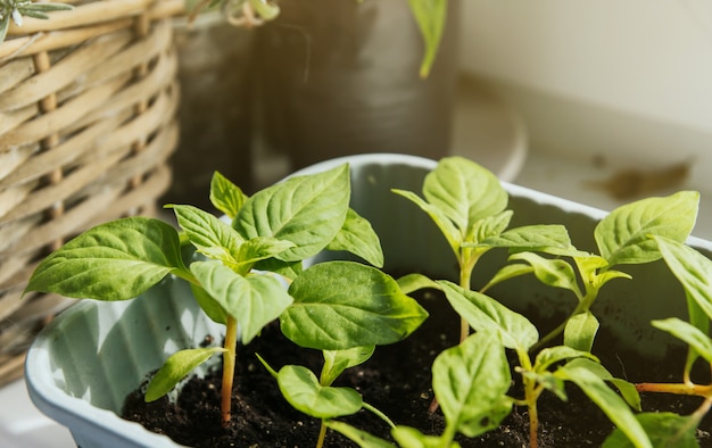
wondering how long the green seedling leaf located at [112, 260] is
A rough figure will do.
5 cm
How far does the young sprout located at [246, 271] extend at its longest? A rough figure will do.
12 cm
